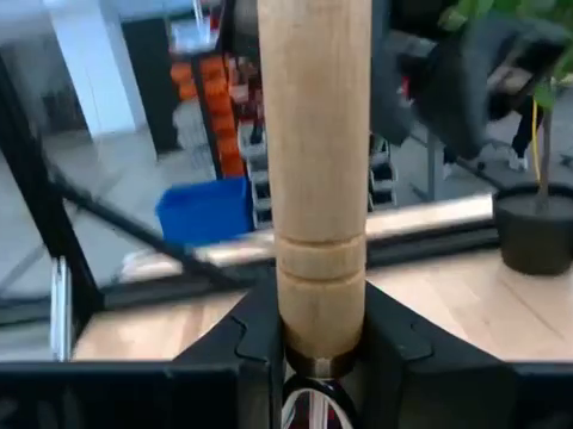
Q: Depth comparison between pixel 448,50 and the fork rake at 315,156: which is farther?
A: pixel 448,50
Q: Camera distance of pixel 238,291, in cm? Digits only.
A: 59.4
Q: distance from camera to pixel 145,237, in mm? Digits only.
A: 548
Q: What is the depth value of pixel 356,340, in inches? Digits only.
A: 3.0
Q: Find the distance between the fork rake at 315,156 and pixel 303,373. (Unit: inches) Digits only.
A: 1.7
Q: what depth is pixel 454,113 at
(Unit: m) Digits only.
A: 0.174
